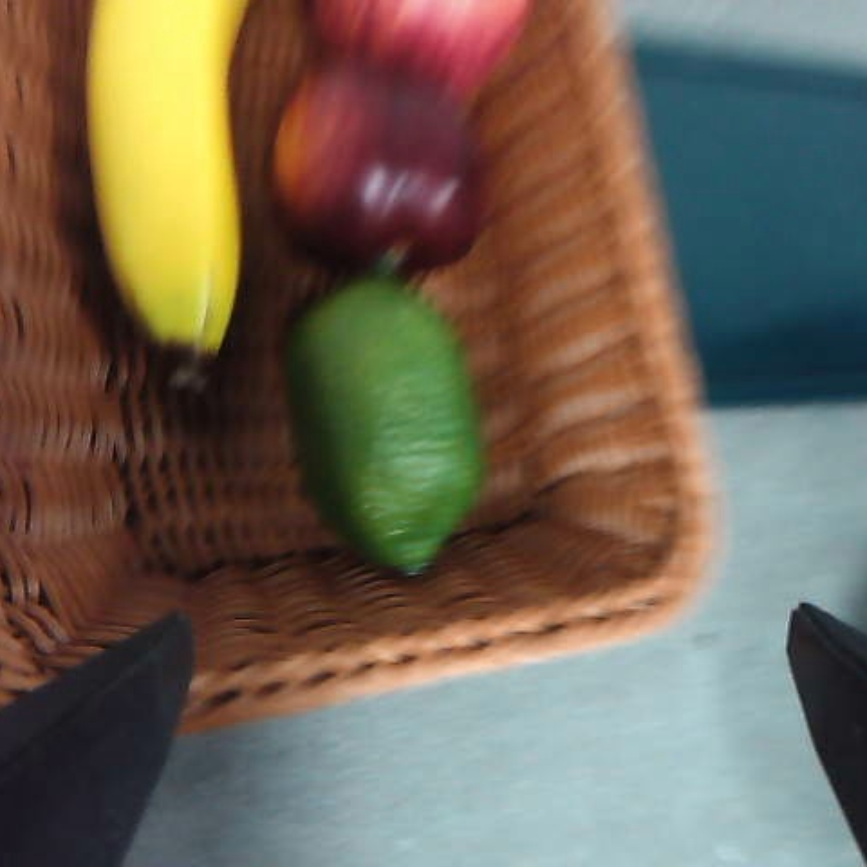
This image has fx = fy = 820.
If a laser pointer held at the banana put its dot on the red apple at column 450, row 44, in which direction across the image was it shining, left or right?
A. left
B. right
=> B
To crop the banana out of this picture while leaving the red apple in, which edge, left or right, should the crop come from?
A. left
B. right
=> A
